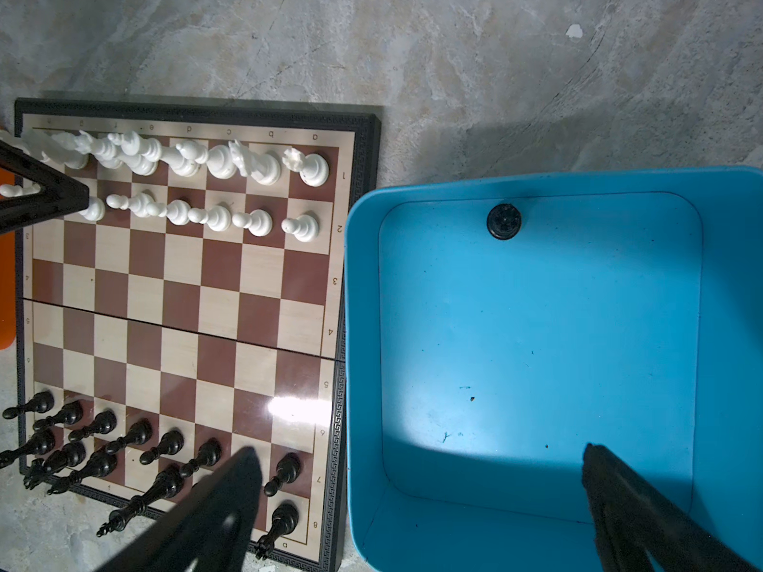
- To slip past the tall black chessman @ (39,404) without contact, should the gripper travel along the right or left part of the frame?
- Right.
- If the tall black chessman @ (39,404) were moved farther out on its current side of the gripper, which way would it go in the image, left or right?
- Left.
